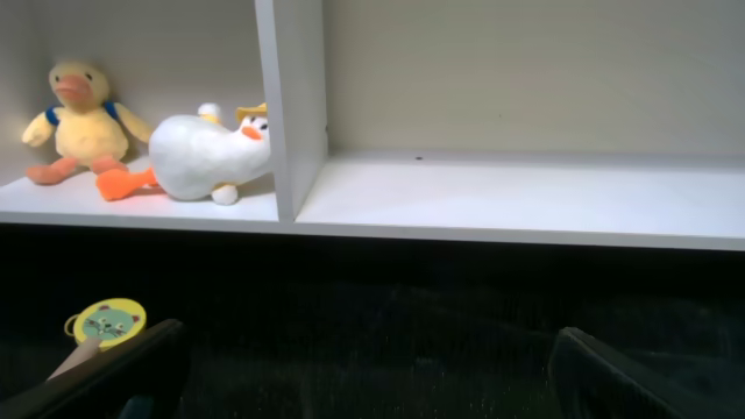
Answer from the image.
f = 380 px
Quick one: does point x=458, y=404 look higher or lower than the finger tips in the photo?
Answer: lower
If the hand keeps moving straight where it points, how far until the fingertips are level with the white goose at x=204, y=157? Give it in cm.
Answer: 22.9 centimeters
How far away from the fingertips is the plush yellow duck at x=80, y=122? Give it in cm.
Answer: 43.2 centimeters
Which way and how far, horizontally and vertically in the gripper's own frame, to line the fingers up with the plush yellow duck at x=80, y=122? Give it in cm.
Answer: left 30.3 centimeters, then down 2.8 centimeters
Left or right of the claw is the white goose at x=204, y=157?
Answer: left
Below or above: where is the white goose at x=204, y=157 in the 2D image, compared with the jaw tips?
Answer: above
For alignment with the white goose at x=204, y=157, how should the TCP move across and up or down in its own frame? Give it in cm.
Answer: left 14.5 centimeters, then down 3.7 centimeters
